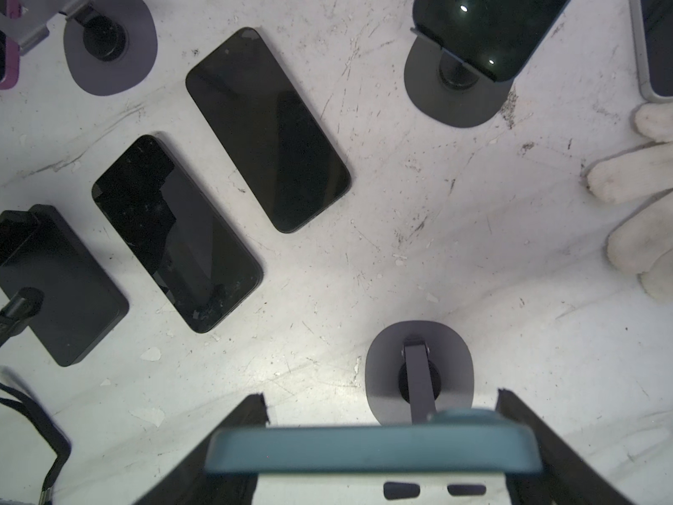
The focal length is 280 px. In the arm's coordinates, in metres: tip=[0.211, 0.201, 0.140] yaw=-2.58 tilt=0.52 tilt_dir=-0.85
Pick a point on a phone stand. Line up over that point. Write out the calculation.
Phone stand: pixel (419, 367)
Going straight down, the gripper lands at: (392, 325)
Gap right in the picture: about 0.020 m
Gap up in the picture: about -0.019 m
Picture right, in the arm's axes = (cos(yaw), sin(yaw)) = (cos(-2.58), sin(-2.58)) = (-0.846, -0.533)
Picture up, in the arm's axes = (-sin(yaw), cos(yaw)) = (0.533, -0.846)
Move = gap right * picture right + gap up * picture up = 0.020 * (-0.846, -0.533) + (-0.019) * (0.533, -0.846) = (-0.027, 0.005) m
New position = tip + move = (0.211, 0.201) + (-0.027, 0.005) = (0.184, 0.206) m
Length of the move = sqrt((-0.027)^2 + 0.005^2) = 0.027 m
Lined up already (within 0.02 m)? 0.027 >= 0.02, so no
